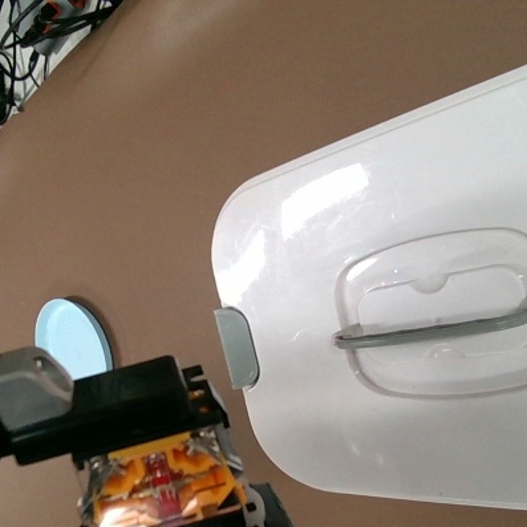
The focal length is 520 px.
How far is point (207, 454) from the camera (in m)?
0.12
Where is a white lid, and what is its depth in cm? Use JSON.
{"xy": [458, 239], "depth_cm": 28.8}
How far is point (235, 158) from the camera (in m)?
0.55
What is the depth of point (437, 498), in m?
0.33
